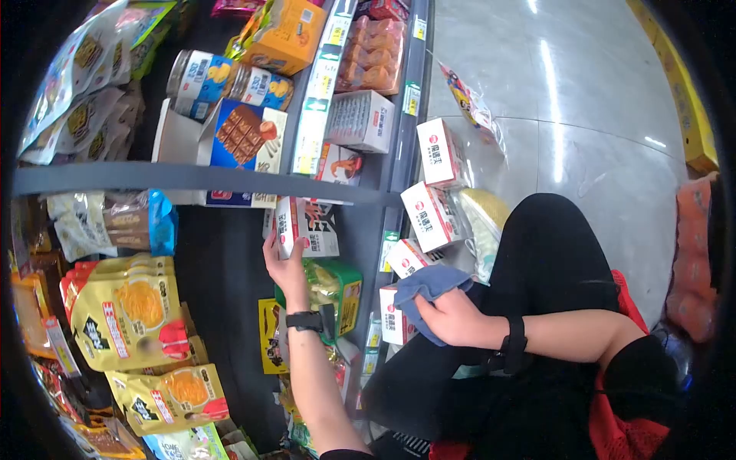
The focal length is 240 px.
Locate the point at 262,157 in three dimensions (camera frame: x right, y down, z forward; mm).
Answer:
(-166, -120, 328)

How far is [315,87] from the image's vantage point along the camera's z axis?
320 millimetres

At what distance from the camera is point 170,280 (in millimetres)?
268

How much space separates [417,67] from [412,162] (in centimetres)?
27.4

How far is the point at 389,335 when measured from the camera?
0.524 metres

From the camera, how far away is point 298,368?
358 mm

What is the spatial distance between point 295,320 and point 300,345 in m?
0.049

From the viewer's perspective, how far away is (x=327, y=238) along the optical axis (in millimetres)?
559

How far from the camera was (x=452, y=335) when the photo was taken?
0.285m

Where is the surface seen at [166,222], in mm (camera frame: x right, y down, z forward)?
(-274, -16, 231)

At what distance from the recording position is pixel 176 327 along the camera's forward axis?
27.1 cm

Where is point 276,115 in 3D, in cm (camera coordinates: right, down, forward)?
(-15.3, -19.8, 33.5)

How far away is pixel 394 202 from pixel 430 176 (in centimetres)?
12.4

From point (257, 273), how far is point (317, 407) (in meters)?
0.514

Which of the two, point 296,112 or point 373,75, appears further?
point 373,75

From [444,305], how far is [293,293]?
273 mm

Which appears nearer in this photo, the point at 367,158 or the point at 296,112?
the point at 296,112

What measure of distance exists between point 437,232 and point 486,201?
0.413 feet

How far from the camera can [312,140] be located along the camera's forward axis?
13.15 inches

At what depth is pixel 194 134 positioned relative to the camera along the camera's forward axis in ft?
1.108
